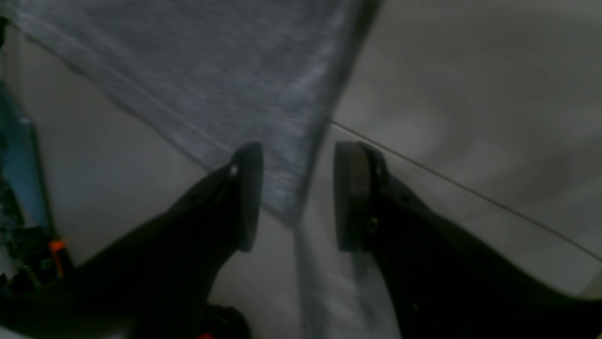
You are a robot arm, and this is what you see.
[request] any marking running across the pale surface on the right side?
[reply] a thin dark diagonal line
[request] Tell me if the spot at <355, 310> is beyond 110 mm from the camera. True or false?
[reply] true
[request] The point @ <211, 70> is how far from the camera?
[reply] 149 mm
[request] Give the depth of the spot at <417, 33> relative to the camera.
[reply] 95 mm
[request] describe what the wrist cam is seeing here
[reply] A dark two-fingered gripper is open over a grey cloth on a pale surface, with some dark, colourful items at the left edge.
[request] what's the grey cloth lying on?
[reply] The grey cloth is lying on a pale, smooth surface.
